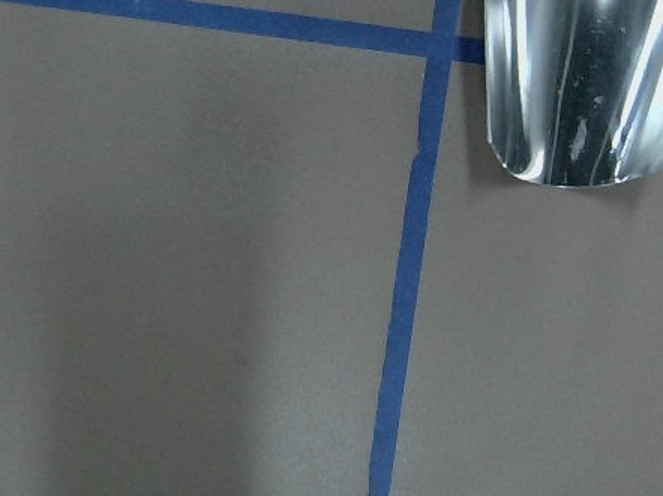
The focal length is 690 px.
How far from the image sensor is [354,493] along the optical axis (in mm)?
297

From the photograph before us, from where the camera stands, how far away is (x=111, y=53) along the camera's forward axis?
277 millimetres

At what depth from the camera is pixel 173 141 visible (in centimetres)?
28.1

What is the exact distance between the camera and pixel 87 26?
0.904 feet

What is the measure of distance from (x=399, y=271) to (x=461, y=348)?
0.135 ft

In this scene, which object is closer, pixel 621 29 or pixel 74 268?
pixel 621 29

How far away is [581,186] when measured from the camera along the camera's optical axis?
0.28 metres

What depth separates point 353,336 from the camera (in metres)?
0.29

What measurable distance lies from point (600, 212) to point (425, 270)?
0.248 feet

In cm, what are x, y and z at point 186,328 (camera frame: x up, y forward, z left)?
(-3.3, 28.9, 6.0)

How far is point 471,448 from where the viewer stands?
29.5 centimetres

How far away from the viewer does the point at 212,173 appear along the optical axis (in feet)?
0.93

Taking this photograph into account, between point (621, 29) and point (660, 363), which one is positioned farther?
point (660, 363)

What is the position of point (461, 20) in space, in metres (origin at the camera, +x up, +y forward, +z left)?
(0.092, 0.276, -0.052)

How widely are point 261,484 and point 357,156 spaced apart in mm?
143

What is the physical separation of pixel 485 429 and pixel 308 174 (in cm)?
13.0

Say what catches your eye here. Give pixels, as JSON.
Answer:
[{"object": "metal scoop", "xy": [614, 6]}]
